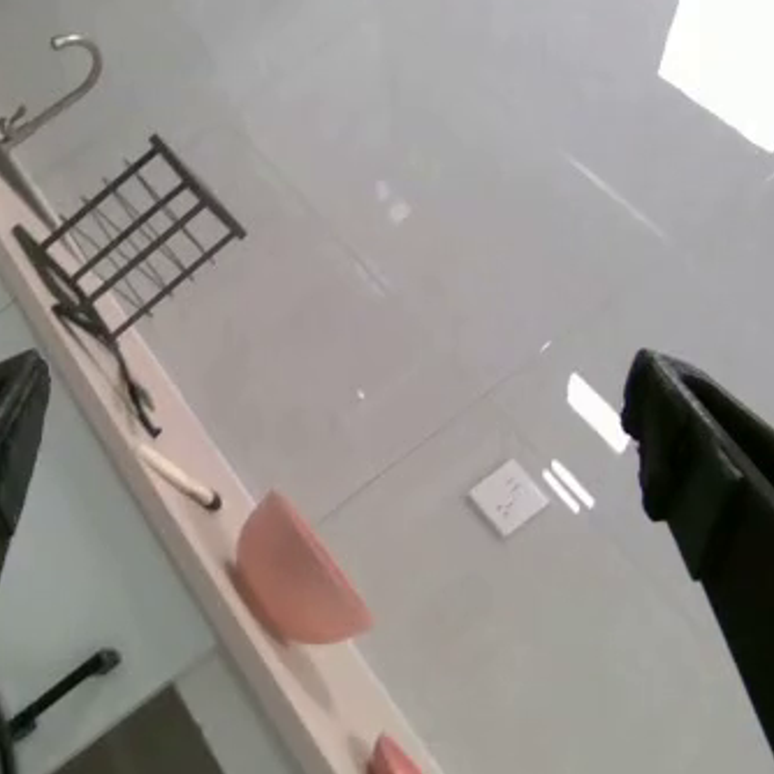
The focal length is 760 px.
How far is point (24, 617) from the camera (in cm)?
61.0
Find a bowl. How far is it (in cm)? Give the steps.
Pixel: (300, 594)
Opposite edges: (246, 520), (332, 641)
Apparent size = √((332 - 246)² + (641 - 520)²) = 148 px
Physical size ≈ 11.8 cm
Distance = focal length · physical size / apparent size = 760 · 11.8 / 148 = 60.6 cm
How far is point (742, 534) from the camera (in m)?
0.09
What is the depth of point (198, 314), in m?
1.41
